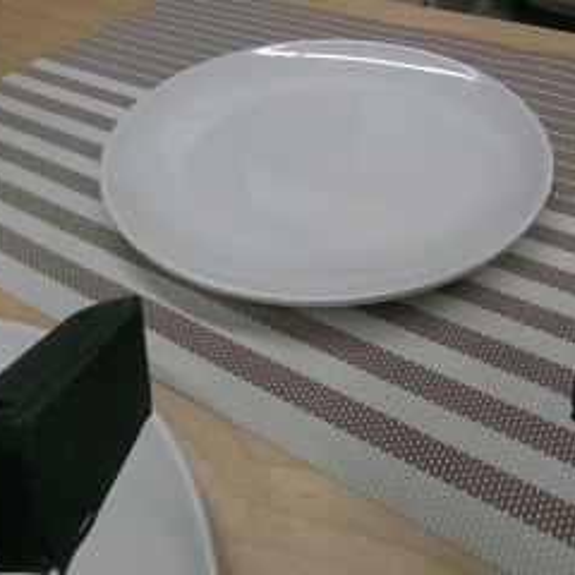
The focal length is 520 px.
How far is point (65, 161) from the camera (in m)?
0.27
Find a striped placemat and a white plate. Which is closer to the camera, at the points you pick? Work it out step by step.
Striped placemat: at (408, 391), depth ≈ 17.1 cm
White plate: at (327, 168), depth ≈ 24.8 cm
Comparison: 17.1 < 24.8
Closer: striped placemat
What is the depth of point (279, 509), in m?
0.15
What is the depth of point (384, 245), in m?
0.21
